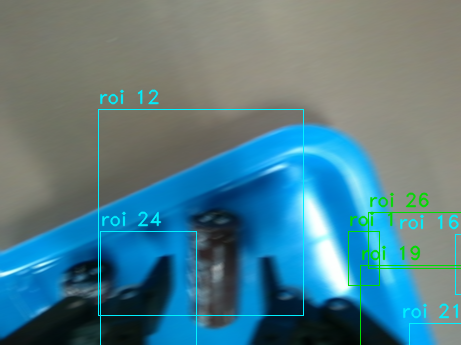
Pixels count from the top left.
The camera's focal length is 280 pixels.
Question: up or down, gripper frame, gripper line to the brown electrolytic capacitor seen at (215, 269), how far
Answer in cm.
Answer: 1.2 cm up

